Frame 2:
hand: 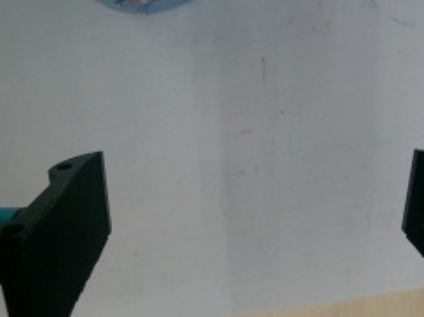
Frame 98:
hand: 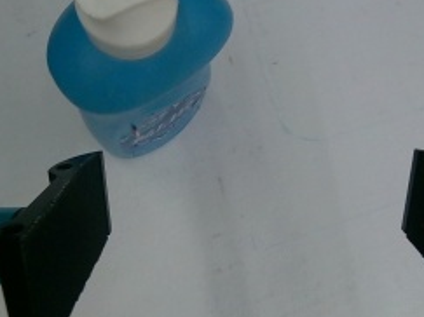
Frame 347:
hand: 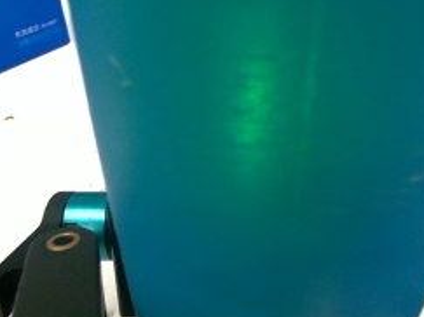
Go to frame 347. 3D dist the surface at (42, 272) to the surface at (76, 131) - 226 millimeters.
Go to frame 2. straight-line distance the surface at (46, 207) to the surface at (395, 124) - 229 millimeters.
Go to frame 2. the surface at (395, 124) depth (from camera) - 244 millimeters.
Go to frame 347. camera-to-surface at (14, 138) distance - 272 millimeters.
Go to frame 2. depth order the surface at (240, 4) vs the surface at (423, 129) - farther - The surface at (423, 129).
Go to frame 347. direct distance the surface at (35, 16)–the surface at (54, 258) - 366 millimeters.
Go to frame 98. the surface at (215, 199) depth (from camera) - 309 millimeters.
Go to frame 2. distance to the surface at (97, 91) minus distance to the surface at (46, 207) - 151 millimeters.
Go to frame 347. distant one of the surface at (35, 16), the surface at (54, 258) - The surface at (35, 16).
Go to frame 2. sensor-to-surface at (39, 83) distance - 222 millimeters.
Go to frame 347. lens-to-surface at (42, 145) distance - 264 millimeters.
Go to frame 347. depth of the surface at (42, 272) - 66 millimeters.
